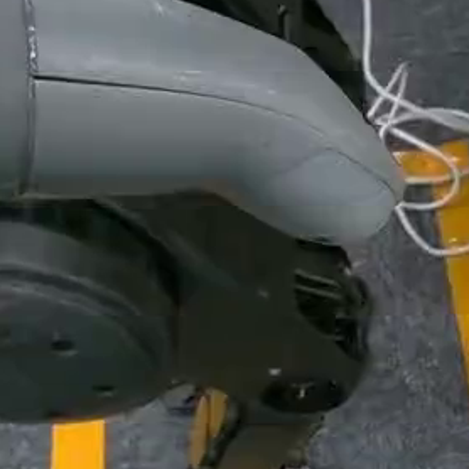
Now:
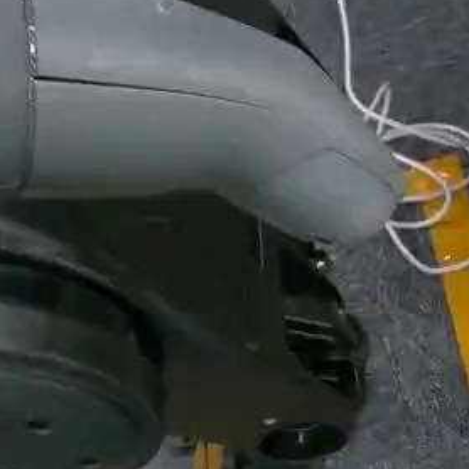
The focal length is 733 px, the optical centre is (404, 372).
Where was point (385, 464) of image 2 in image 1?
[379, 437]
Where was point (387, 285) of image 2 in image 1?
[391, 264]
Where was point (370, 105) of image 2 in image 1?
[386, 86]
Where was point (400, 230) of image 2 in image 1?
[409, 211]
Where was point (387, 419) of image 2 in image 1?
[383, 393]
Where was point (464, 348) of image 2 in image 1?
[463, 329]
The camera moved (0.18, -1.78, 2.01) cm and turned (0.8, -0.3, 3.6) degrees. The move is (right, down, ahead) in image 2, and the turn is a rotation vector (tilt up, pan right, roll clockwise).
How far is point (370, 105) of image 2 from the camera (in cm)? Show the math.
In image 1: (386, 86)
Lens distortion: small
With the camera's turn undone = (386, 86) rotated by (-0.8, 0.3, -3.6) degrees = (372, 99)
Shift in y = 99 − 105 = -6 px, too small to triangulate
Depth by eye ≈ 116.5 cm
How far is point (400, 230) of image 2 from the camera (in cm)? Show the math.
In image 1: (409, 211)
Lens distortion: small
With the camera's turn undone = (409, 211) rotated by (-0.8, 0.3, -3.6) degrees = (403, 222)
Shift in y = 222 − 230 = -8 px, too small to triangulate
Depth by eye ≈ 104.7 cm
